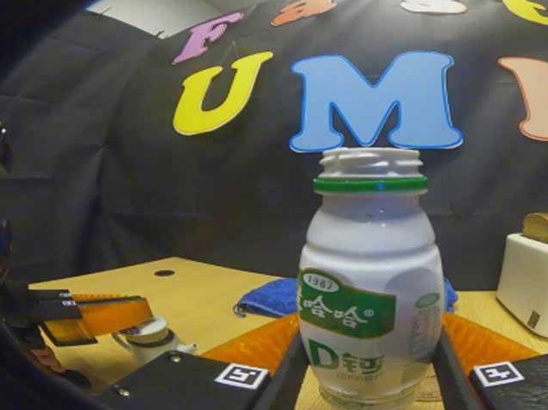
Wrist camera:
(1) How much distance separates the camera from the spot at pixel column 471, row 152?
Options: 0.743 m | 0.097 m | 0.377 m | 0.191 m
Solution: 0.377 m
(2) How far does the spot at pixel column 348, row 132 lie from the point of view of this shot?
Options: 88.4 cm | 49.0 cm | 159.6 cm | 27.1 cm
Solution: 49.0 cm
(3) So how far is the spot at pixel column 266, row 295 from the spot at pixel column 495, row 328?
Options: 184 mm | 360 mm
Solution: 360 mm
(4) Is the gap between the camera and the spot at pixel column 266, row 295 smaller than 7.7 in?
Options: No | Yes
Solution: No
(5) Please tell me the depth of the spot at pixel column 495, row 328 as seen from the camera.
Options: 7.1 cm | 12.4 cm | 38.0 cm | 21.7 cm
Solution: 21.7 cm
